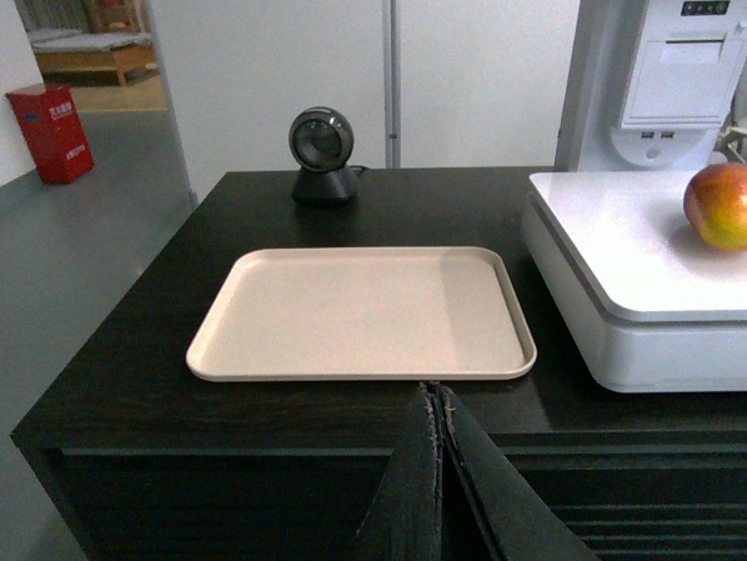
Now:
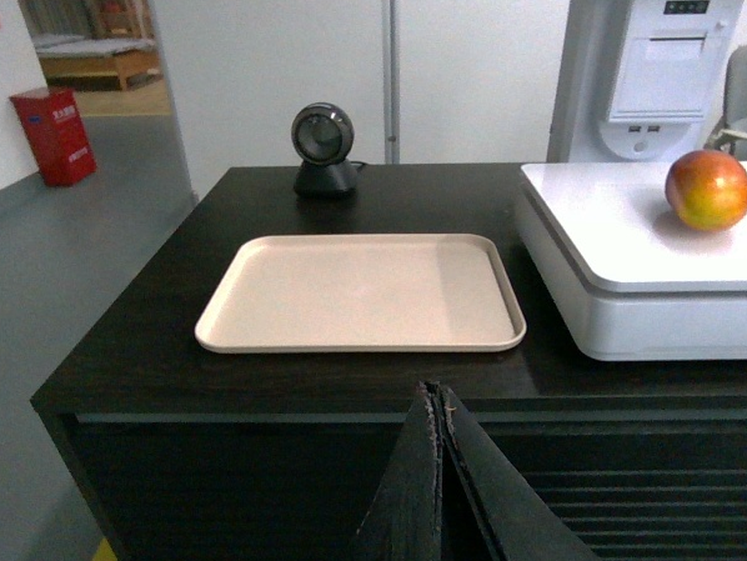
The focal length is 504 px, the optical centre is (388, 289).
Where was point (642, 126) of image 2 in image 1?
[656, 132]
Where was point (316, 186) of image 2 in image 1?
[315, 194]
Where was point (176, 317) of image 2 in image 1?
[167, 340]
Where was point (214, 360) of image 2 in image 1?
[207, 389]
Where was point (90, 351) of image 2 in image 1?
[76, 378]
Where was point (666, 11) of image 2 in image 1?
[683, 12]
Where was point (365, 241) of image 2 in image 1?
[366, 255]
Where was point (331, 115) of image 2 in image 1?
[330, 120]
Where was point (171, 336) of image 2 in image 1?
[162, 362]
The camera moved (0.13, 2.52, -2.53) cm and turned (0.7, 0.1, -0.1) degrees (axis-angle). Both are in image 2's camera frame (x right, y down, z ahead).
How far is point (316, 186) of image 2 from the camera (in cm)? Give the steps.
Match in image 1: (315, 194)
Lens distortion: small
With the camera's turn undone = (315, 194) rotated by (-0.7, -0.1, 0.1) degrees = (314, 200)
Disparity in y = 200 - 186 = 14 px
Pixels from centre = 200 - 289 = -89 px
Depth = (focal length · move down - pixels from centre · move ahead) / disparity = (504 · 2.52 - (-89) · (-2.53)) / 14 = (1270.08 - 225.17) / 14 = 1044.91 / 14 = 74.6 cm
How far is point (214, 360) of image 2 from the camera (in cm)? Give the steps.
Match in image 1: (207, 389)
Lens distortion: small
With the camera's turn undone = (207, 389) rotated by (-0.7, -0.1, 0.1) degrees = (205, 395)
Disparity in y = 395 - 360 = 35 px
Pixels from centre = 395 - 289 = 106 px
Depth = (focal length · move down - pixels from centre · move ahead) / disparity = (504 · 2.52 - 106 · (-2.53)) / 35 = (1270.08 - (-268.18)) / 35 = 1538.26 / 35 = 44.0 cm
